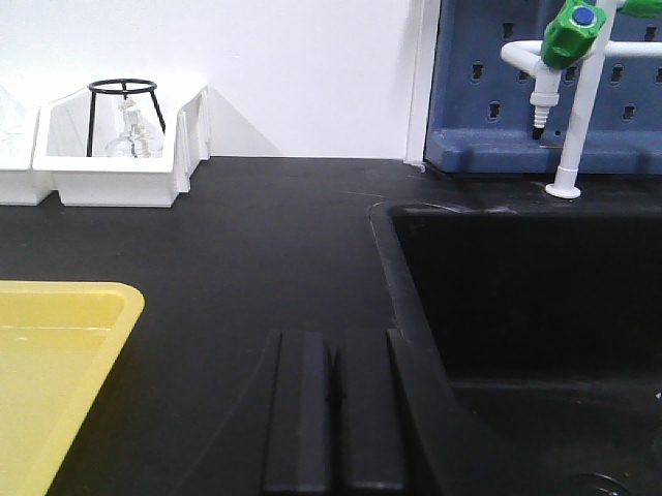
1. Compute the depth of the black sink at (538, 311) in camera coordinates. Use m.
The black sink at (538, 311) sits about 0.693 m away.
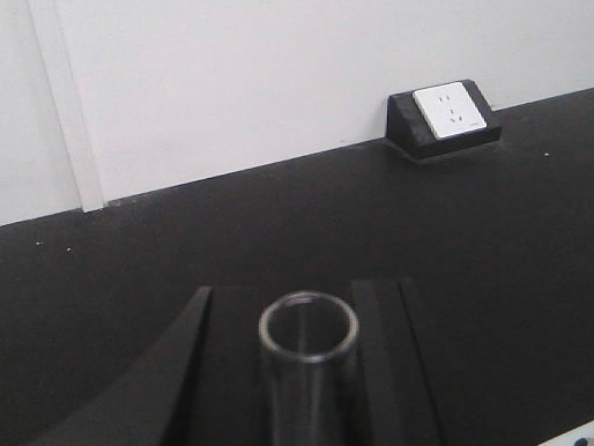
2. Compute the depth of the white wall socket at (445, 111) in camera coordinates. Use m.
The white wall socket at (445, 111) sits about 0.821 m away.
